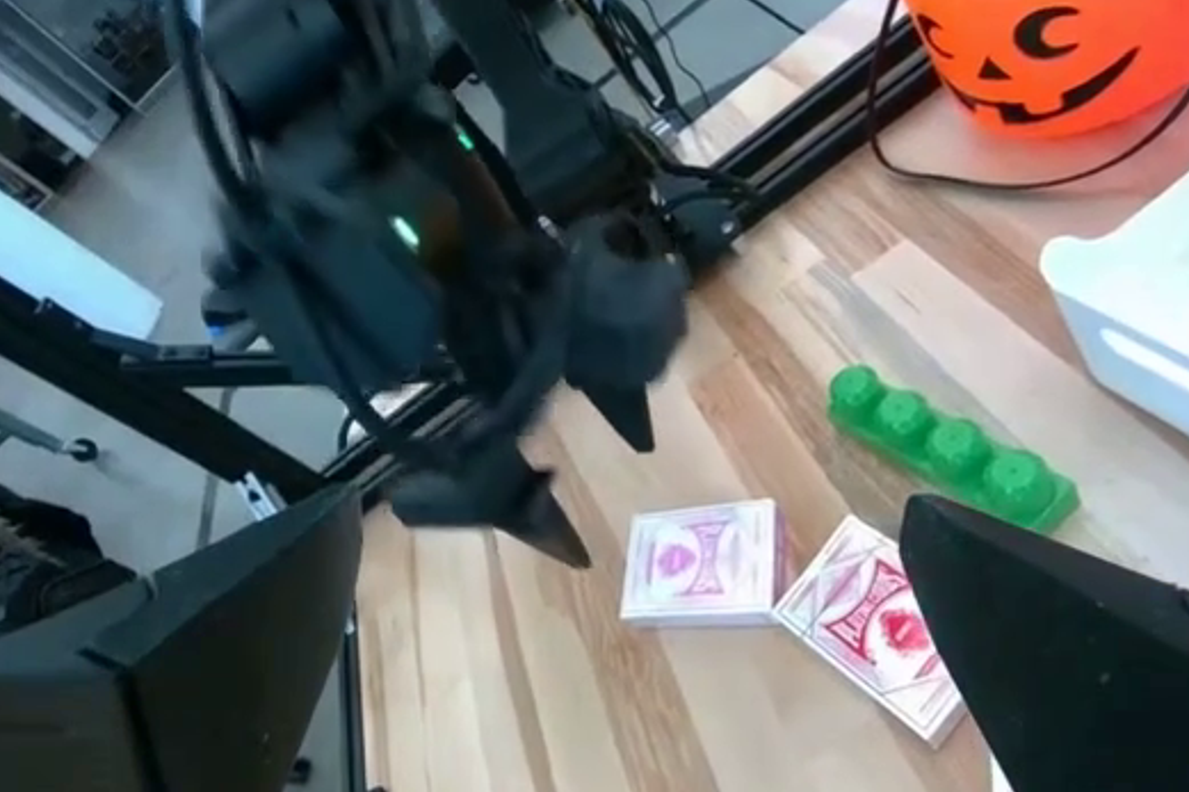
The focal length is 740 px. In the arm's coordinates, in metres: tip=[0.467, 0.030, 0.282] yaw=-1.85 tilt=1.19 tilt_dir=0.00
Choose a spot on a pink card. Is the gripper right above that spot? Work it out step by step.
Pink card: at (847, 608)
Spot straight below the gripper: below the picture
Error right in the picture ≈ -0.036 m
Error up in the picture ≈ 0.106 m
Picture right, in the arm's axes = (cos(yaw), sin(yaw)) = (cos(-1.85), sin(-1.85)) = (-0.276, -0.961)
Picture up, in the arm's axes = (-sin(yaw), cos(yaw)) = (0.961, -0.276)
Move = error right × picture right + error up × picture up = -0.036 × (-0.276, -0.961) + 0.106 × (0.961, -0.276) = (0.112, 0.005) m
New position = tip + move = (0.467, 0.030) + (0.112, 0.005) = (0.579, 0.035) m
Length of the move = √(0.112² + 0.005²) = 0.112 m
Lined up (within 0.02 m)? 0.112 ≥ 0.02, so no
